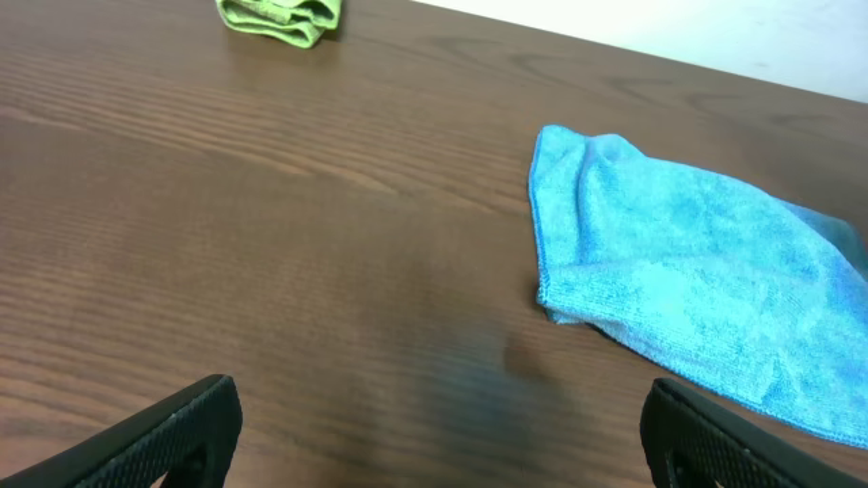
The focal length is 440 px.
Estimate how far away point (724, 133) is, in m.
0.460
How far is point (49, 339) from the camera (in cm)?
20.9
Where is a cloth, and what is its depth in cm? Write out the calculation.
Position in the image: (293, 21)
Edges: (227, 24), (337, 24)
Apparent size = 337 - 227 = 110 px
Actual size ≈ 10.4 cm
Depth = focal length * actual size / apparent size = 440 * 10.4 / 110 = 41.6 cm
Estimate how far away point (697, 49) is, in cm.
56.2
